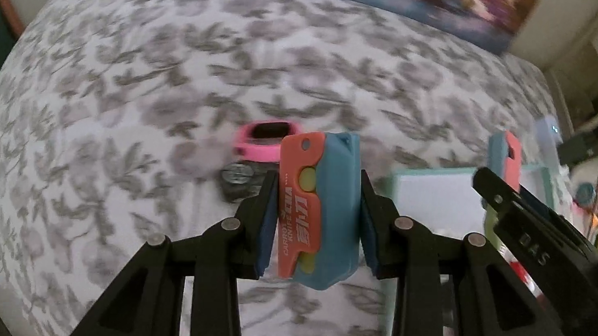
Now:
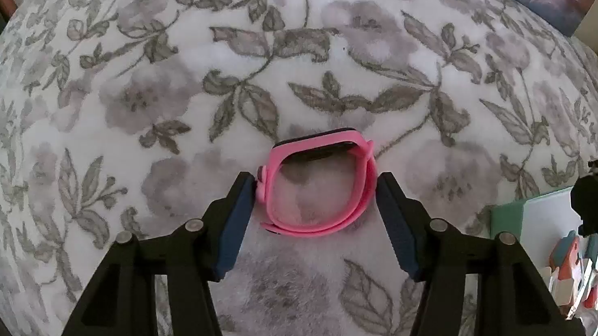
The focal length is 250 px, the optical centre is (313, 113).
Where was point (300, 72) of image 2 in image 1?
[262, 94]
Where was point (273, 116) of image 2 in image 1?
[245, 119]
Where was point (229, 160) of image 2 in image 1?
[222, 143]
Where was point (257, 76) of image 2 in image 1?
[237, 97]
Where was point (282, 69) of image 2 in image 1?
[251, 93]
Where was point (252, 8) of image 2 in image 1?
[235, 53]
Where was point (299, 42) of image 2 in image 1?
[262, 76]
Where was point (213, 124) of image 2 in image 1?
[213, 123]
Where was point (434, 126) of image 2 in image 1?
[342, 126]
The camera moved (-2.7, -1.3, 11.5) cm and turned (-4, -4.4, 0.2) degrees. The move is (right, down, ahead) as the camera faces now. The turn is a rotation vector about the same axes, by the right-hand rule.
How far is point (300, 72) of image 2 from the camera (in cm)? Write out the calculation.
Match in image 1: (262, 94)
Lens distortion: small
Corrected for the turn = (262, 94) rotated by (4, 4.4, -0.2) degrees = (281, 77)
Disparity in x = 281 - 300 = -19 px
Pixels from centre = 281 - 313 = -32 px
Depth = (focal length * move right - pixels from centre * move ahead) / disparity = (250 * (-2.7) - (-32) * 11.5) / (-19) = (-675 - (-368)) / (-19) = -307 / (-19) = 16.2 cm
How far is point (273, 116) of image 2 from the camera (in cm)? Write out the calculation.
Match in image 1: (245, 119)
Lens distortion: small
Corrected for the turn = (245, 119) rotated by (4, 4.4, -0.2) degrees = (265, 102)
Disparity in y = 102 - 116 = -14 px
Pixels from centre = 102 - 113 = -11 px
Depth = (focal length * move down - pixels from centre * move ahead) / disparity = (250 * (-1.3) - (-11) * 11.5) / (-14) = (-325 - (-126.5)) / (-14) = -198.5 / (-14) = 14.2 cm
